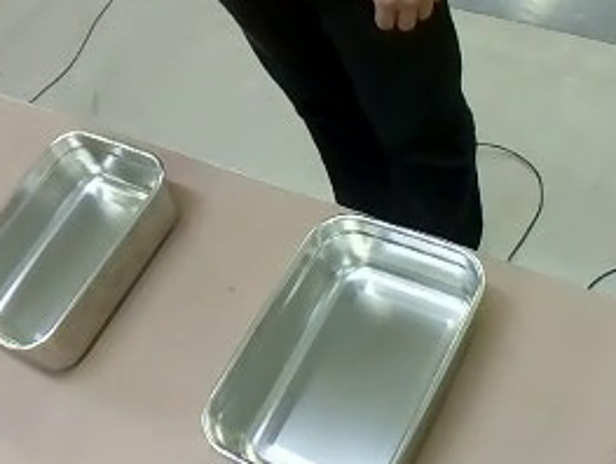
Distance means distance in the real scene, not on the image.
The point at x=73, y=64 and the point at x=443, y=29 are 60.8 inches apart.
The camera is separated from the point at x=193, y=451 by 22.1 inches.
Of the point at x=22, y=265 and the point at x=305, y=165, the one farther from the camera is the point at x=305, y=165.
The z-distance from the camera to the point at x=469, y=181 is 52.6 inches.
